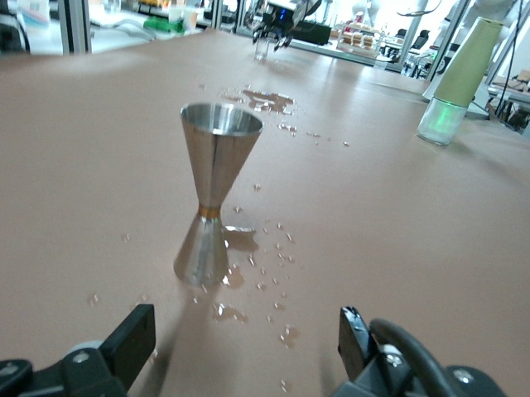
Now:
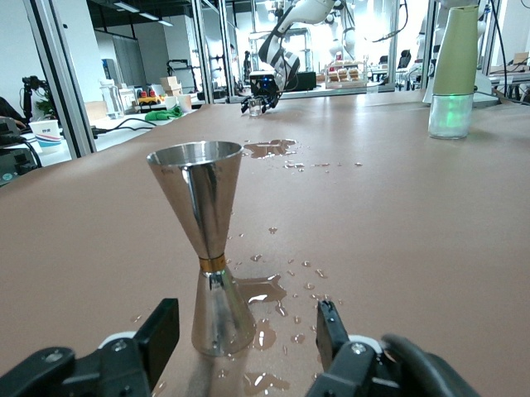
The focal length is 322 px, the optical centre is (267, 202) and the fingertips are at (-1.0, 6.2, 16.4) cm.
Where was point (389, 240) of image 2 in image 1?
[354, 224]
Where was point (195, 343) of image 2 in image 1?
[177, 270]
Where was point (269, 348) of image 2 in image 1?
[237, 288]
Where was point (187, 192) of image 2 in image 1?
[210, 153]
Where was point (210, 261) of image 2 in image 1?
[209, 209]
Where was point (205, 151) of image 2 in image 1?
[230, 117]
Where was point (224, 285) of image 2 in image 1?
[213, 231]
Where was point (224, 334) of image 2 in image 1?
[203, 269]
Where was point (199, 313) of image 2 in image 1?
[187, 248]
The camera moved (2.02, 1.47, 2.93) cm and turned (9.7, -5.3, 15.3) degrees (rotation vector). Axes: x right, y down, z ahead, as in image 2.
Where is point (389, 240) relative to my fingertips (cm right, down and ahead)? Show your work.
Same point in image 1: (354, 224)
Lens distortion: small
Without the rotation = (354, 224) rotated by (-9.7, 5.3, -15.3) degrees = (399, 251)
Disparity in y = 251 - 240 = 11 px
Pixels from centre = 251 - 202 = 49 px
Depth = (focal length × move down - pixels from centre × move ahead) / disparity = (322 × 1.47 - 49 × 2.93) / 11 = (473.34 - 143.57) / 11 = 329.77 / 11 = 30.0 cm
Right of the camera = (x - centre x) × depth / focal length = (389 - 267) × 30.0 / 322 = 11.4 cm
Down from the camera = (y - centre y) × depth / focal length = (240 - 202) × 30.0 / 322 = 3.5 cm
Offset = (right, down, depth) - fingertips = (11.4, 3.5, 30.0) - (-1.0, 6.2, 16.4) = (12.4, -2.7, 13.6) cm
Between the fingers? no
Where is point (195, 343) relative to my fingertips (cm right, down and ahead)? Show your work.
Same point in image 1: (177, 270)
Lens distortion: small
Without the rotation = (177, 270) rotated by (-9.7, 5.3, -15.3) degrees = (233, 346)
Disparity in x = 233 - 195 = 38 px
Pixels from centre = 233 - 267 = -34 px
Depth = (focal length × move right - pixels from centre × move ahead) / disparity = (322 × 2.02 - (-34) × 2.93) / 38 = (650.44 - (-99.62)) / 38 = 750.06 / 38 = 19.7 cm
Right of the camera = (x - centre x) × depth / focal length = (195 - 267) × 19.7 / 322 = -4.4 cm
Down from the camera = (y - centre y) × depth / focal length = (343 - 202) × 19.7 / 322 = 8.6 cm
Offset = (right, down, depth) - fingertips = (-4.4, 8.6, 19.7) - (-1.0, 6.2, 16.4) = (-3.4, 2.4, 3.3) cm
Between the fingers? no
